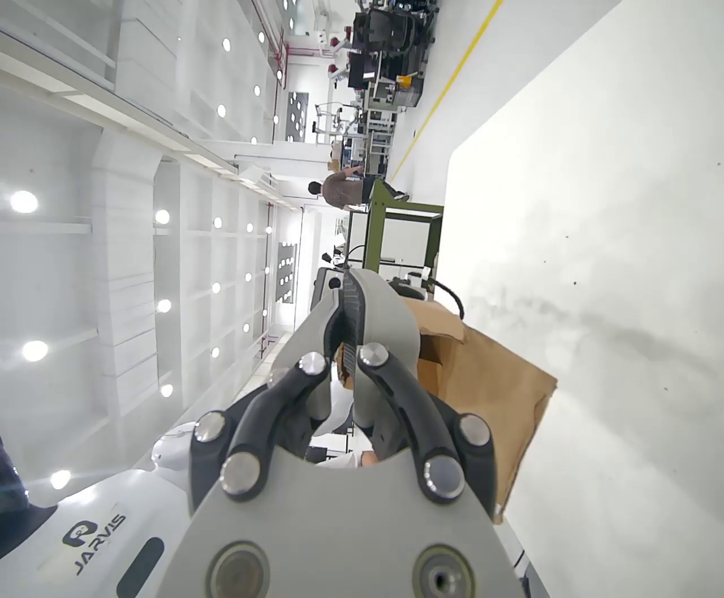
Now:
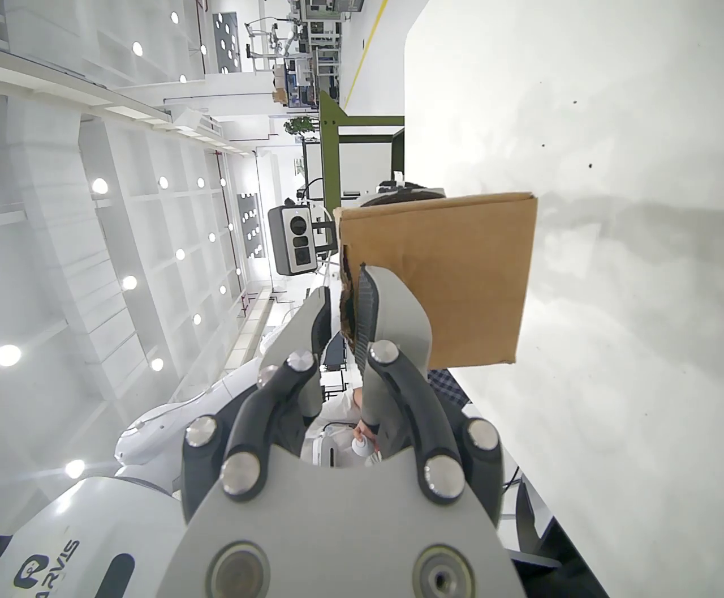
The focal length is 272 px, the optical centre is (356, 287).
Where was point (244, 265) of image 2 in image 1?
[271, 308]
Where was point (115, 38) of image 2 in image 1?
[204, 98]
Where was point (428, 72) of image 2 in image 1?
[467, 184]
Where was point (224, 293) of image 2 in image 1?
[247, 331]
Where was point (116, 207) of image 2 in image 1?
[171, 237]
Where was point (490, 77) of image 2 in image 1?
[513, 203]
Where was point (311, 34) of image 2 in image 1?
[370, 119]
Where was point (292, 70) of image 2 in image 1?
[348, 146]
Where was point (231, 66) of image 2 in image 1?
[296, 136]
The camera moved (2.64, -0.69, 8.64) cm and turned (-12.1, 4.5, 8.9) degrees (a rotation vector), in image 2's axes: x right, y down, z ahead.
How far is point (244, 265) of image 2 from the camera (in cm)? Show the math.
Same point in image 1: (271, 308)
Lens distortion: small
With the camera's turn undone = (271, 308) rotated by (12.1, -4.5, -8.9) degrees = (247, 265)
Disparity in x = 247 - 244 = 3 px, too small to triangulate
Estimated depth ≈ 699.3 cm
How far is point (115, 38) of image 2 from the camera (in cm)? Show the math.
Same point in image 1: (204, 98)
Lens distortion: too large to triangulate
Estimated depth ≈ 350.6 cm
